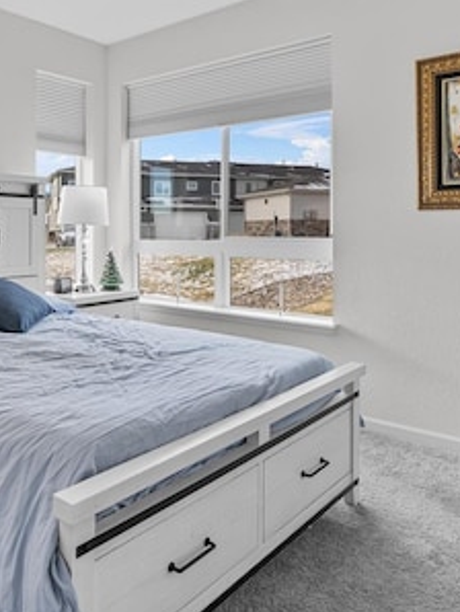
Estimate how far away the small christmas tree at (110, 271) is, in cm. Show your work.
Edges: (110, 250), (109, 291)
Physical span ≈ 30.8 cm
Apparent span = √((110 − 109)² + (291 − 250)²) = 41 px
Focal length ≈ 590 px
Distance = focal length × physical span ÷ apparent span = 590 × 30.8 ÷ 41 = 443.2 cm
